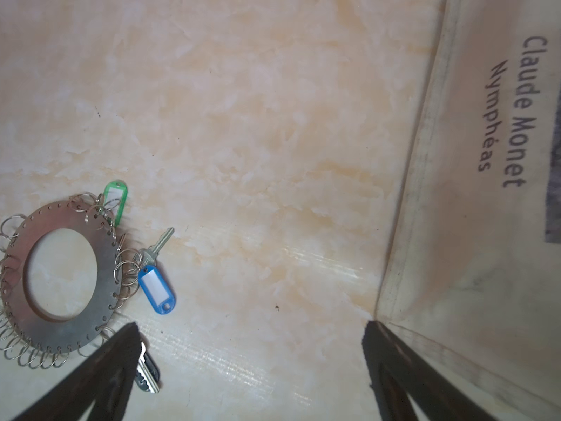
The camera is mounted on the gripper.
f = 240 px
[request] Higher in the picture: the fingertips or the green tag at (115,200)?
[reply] the green tag at (115,200)
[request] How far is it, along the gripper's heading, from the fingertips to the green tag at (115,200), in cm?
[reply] 16.6 centimetres
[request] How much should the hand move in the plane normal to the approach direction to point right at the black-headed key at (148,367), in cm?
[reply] 9.7 centimetres to the left / 14.7 centimetres down
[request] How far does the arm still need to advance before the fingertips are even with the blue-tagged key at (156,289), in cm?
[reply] 10.9 centimetres
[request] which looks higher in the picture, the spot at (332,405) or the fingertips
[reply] the fingertips
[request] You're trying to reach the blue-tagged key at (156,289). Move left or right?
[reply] left
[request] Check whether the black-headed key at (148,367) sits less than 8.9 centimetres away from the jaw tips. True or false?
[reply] false
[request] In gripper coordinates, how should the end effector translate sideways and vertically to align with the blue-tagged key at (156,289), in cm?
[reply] 9.2 centimetres to the left / 9.0 centimetres down
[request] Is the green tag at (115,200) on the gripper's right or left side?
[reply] left
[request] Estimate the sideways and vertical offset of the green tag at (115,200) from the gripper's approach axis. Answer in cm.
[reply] 14.4 centimetres to the left / 2.6 centimetres down
